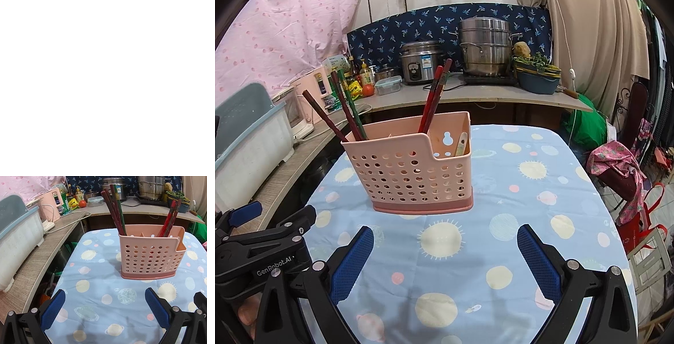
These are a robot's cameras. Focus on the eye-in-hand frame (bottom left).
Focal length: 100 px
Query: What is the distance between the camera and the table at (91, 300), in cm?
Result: roughly 25.7 centimeters
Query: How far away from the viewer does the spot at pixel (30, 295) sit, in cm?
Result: roughly 21.7 centimeters
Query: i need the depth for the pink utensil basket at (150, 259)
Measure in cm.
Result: roughly 22.0 centimeters
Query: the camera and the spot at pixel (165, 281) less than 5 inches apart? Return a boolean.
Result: false
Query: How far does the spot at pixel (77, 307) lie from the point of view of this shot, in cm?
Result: roughly 24.6 centimeters
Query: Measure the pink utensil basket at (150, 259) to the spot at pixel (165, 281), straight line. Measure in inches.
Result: roughly 4.1 inches
